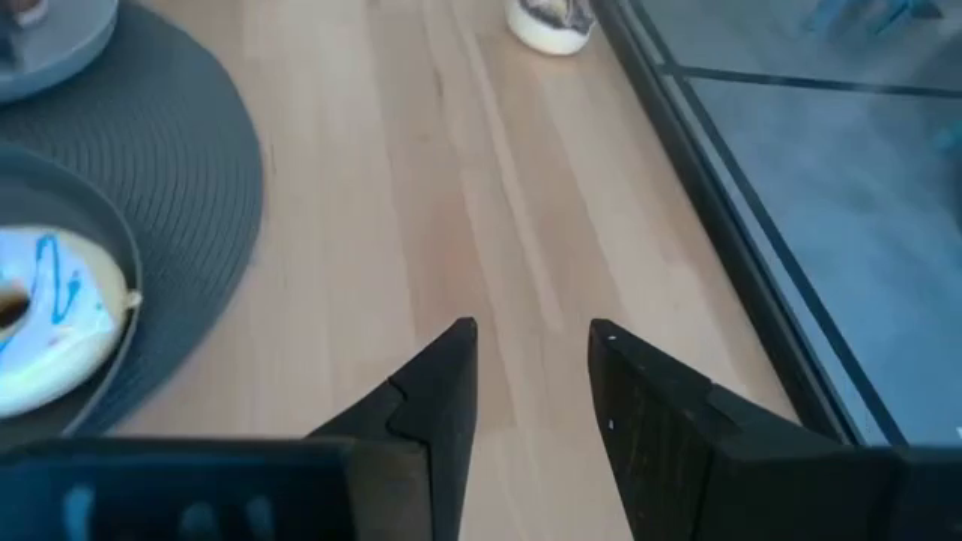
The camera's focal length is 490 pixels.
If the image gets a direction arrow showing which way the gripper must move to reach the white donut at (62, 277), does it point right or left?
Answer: left
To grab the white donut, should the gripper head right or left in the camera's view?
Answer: left
